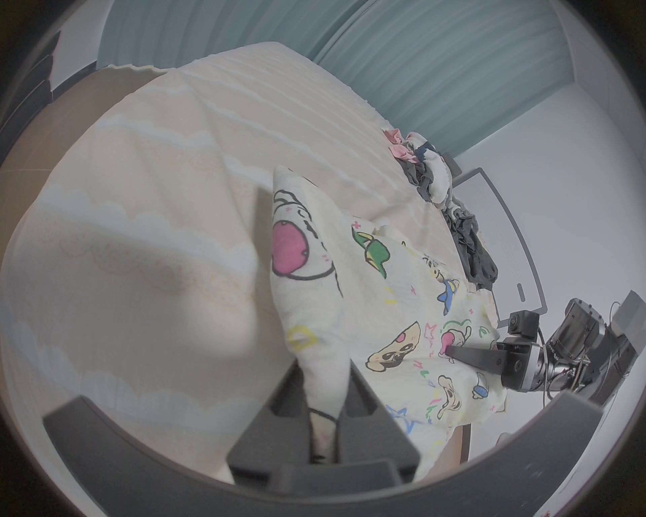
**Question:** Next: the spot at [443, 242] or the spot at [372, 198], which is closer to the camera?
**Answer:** the spot at [372, 198]

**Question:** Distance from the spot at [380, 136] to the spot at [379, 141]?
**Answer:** 9.6 cm

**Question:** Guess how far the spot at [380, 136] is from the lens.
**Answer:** 48.4 cm

